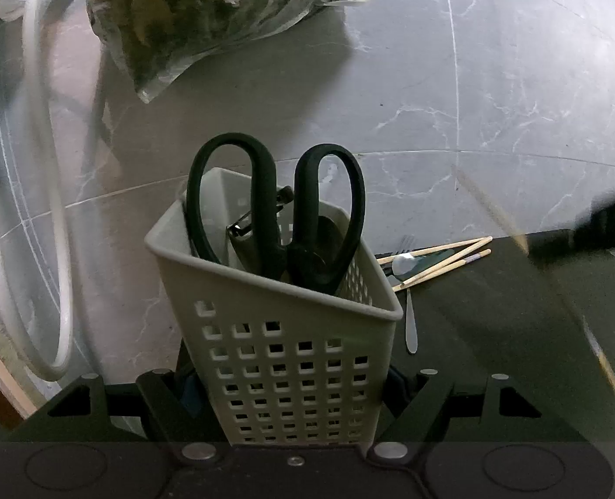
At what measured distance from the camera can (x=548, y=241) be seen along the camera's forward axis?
458 mm

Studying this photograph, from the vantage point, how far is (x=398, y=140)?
39.0cm

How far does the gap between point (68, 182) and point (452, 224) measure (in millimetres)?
539

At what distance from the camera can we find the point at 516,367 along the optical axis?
23.6 centimetres

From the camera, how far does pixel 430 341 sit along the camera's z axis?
28.2 cm

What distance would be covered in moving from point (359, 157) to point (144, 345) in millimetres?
421

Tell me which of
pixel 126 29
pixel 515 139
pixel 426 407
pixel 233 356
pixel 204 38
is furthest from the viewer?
pixel 515 139

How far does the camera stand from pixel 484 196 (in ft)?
1.458

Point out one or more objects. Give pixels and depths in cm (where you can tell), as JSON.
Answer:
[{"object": "dark green table", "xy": [532, 327], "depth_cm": 28.0}, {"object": "spoon", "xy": [409, 301]}, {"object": "grey perforated utensil basket", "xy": [283, 340]}]

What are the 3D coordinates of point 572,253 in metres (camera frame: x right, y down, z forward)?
(0.447, -0.005, 0.415)

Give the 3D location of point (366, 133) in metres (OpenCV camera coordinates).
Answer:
(0.073, -0.144, 0.380)

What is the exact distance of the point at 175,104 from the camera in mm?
326

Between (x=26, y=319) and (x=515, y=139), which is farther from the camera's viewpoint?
(x=515, y=139)

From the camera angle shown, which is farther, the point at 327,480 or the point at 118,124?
the point at 118,124

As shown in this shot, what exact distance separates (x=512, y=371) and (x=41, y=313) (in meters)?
0.588

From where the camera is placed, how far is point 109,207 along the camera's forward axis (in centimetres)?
36.1

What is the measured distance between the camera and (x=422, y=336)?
28.9 cm

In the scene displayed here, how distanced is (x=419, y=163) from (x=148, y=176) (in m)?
0.344
